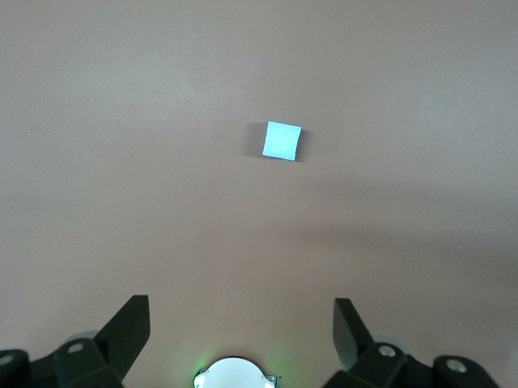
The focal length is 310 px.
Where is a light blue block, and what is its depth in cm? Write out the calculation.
Pixel: (283, 137)
Edges: (278, 158), (285, 124)
Span in the image = sqrt((285 - 278)^2 + (158 - 124)^2) = 35 px
Physical span: about 6.1 cm
Depth = focal length * physical span / span in the image = 310 * 6.1 / 35 = 54.0 cm
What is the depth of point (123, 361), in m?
0.12
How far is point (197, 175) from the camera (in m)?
0.64
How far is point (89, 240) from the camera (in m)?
0.68
